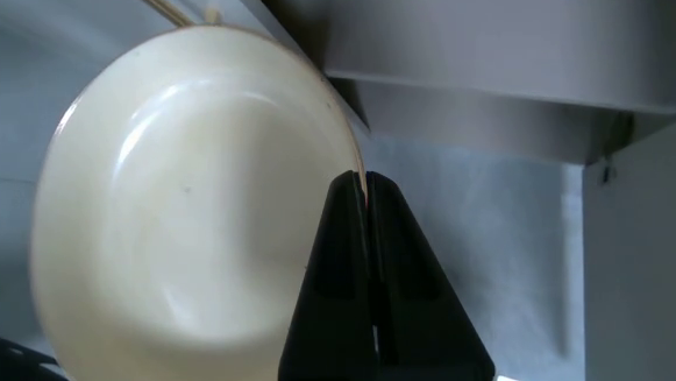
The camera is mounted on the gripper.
what is distance of the spot at pixel x=546, y=366 to the camera Answer: 76.9 cm
Checking: how far is the spot at pixel x=256, y=149 from my camera right now? Answer: 17.2 cm
The spot at pixel x=673, y=8 is how far from the camera? Answer: 34.8 cm
Need depth of the spot at pixel x=619, y=92 from the camera. Answer: 35.0 cm
Depth comparison between the spot at pixel x=206, y=256 and the spot at pixel x=657, y=273: which is farther? Answer: The spot at pixel x=657, y=273
What is the true 3D distance from the spot at pixel x=435, y=206 to the spot at pixel x=657, y=273? Answer: 46.9 cm
